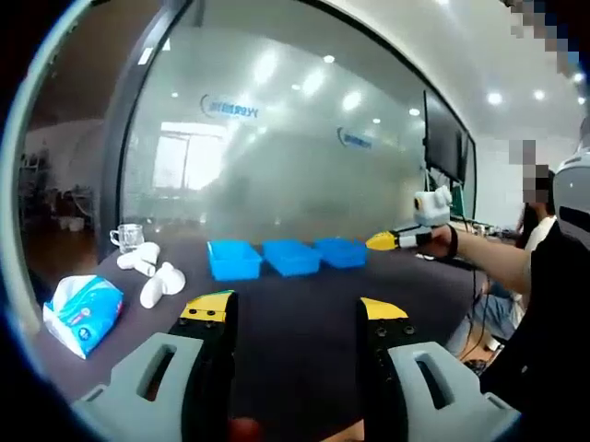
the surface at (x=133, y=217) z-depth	52.8 centimeters
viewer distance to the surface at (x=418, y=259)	67.8 centimeters
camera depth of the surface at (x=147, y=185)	54.5 centimeters
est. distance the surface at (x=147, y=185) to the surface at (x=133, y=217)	13.5 centimeters
